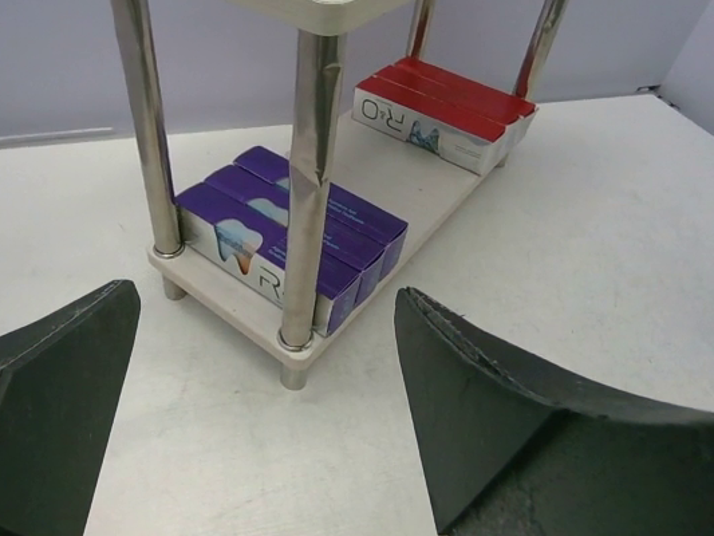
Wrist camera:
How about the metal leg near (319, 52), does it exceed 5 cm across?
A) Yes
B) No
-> B
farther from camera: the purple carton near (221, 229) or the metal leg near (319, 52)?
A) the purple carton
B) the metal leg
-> A
